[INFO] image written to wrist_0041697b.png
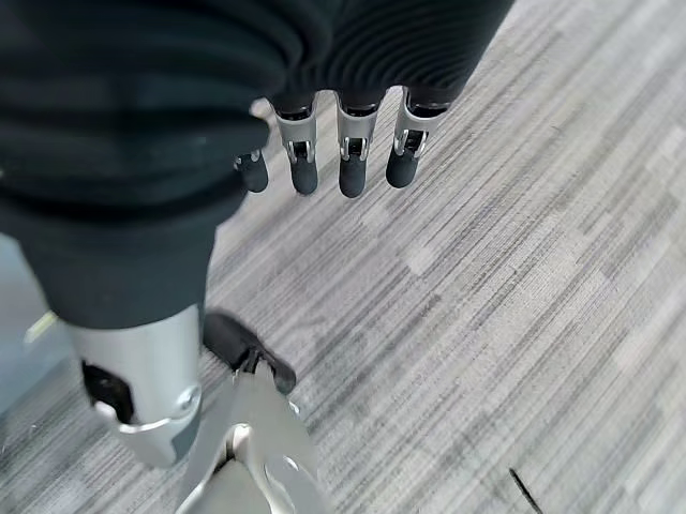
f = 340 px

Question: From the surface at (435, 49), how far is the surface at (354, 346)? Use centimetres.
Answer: 55.4 centimetres

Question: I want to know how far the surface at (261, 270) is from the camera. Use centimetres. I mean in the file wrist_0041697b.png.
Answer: 61.5 centimetres

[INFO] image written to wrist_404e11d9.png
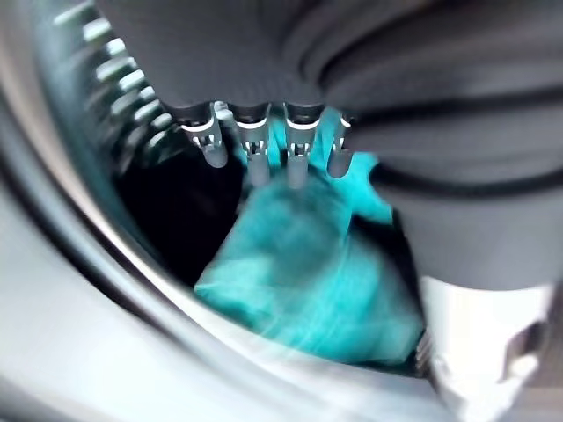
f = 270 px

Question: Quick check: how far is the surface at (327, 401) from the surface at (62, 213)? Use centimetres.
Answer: 16.8 centimetres

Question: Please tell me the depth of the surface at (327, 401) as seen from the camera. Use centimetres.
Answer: 16.2 centimetres

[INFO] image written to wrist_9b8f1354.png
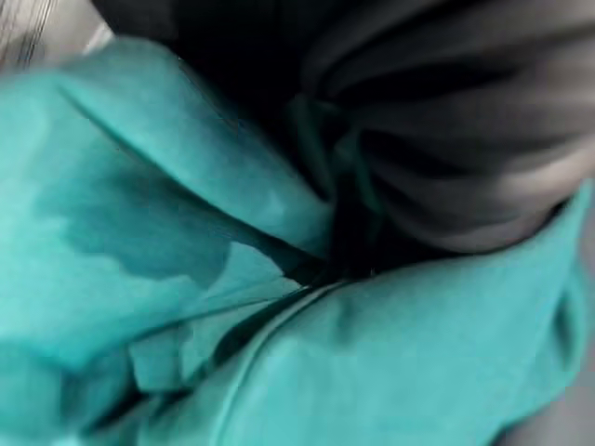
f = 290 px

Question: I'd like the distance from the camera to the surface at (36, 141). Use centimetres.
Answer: 6.6 centimetres

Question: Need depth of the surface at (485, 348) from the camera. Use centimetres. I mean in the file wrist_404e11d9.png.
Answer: 11.2 centimetres

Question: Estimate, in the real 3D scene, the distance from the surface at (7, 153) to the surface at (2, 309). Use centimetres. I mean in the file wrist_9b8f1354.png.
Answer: 3.1 centimetres

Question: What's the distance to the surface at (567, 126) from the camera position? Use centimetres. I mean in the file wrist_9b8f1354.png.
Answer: 5.4 centimetres

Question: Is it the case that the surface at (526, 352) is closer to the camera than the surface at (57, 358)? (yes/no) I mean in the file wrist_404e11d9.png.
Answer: Yes

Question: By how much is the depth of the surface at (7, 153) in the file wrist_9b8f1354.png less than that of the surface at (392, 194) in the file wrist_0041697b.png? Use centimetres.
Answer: 59.5 centimetres

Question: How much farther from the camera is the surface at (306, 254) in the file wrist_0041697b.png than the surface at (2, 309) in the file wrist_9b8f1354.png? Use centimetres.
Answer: 56.6 centimetres

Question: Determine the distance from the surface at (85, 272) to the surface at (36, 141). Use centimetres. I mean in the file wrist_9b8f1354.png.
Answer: 3.2 centimetres

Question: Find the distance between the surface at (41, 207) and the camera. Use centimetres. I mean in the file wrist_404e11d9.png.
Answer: 11.7 centimetres

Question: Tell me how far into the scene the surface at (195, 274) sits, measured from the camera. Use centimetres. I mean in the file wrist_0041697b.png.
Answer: 5.4 centimetres

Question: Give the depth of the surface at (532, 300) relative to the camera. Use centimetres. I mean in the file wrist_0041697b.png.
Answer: 62.2 centimetres

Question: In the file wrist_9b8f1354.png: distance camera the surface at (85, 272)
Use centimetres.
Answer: 7.4 centimetres

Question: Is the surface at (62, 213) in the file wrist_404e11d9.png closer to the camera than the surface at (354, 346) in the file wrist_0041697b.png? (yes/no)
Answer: Yes

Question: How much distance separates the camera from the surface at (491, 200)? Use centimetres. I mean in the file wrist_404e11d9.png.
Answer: 6.7 centimetres

